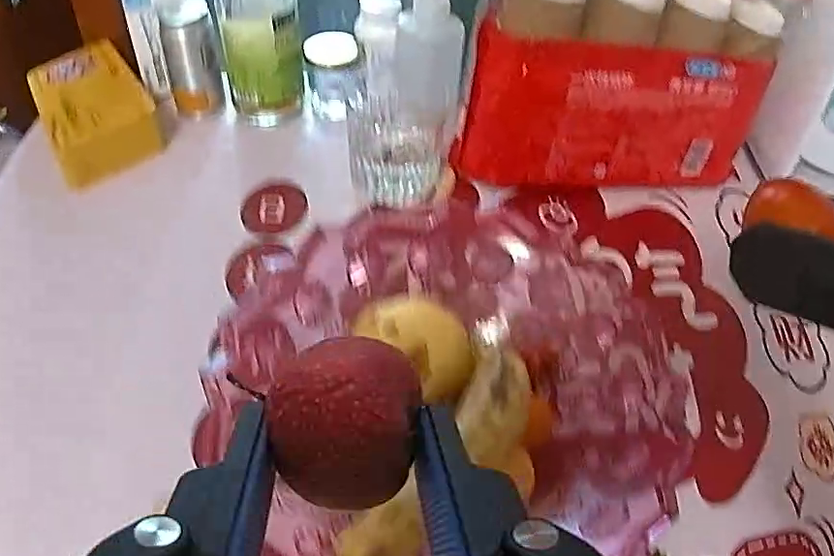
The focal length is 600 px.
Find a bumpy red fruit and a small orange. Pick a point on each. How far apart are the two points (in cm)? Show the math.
Bumpy red fruit: at (341, 404), depth ≈ 10.6 cm
Small orange: at (787, 203), depth ≈ 11.0 cm
Difference across the image ≈ 11.2 cm
Depth difference = 11.0 - 10.6 = 0.4 cm
Distance = √(difference across the image² + depth difference²) = √(11.2² + 0.4²) = 11.2 cm
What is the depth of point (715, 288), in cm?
42.7
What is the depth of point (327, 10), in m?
0.560
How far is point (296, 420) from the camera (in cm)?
10.5
